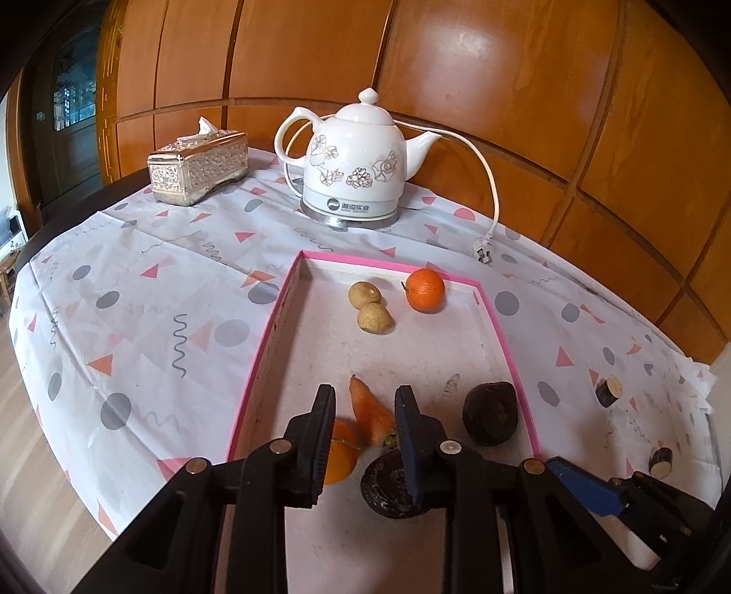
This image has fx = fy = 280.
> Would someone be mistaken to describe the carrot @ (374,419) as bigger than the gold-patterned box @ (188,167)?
Yes
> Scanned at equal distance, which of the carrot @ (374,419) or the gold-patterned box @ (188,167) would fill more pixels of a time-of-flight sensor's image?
The gold-patterned box
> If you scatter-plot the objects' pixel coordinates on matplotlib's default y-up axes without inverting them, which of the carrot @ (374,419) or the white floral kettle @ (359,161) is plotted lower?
The white floral kettle
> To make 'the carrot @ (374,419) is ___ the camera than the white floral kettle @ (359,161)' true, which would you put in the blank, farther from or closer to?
Closer to
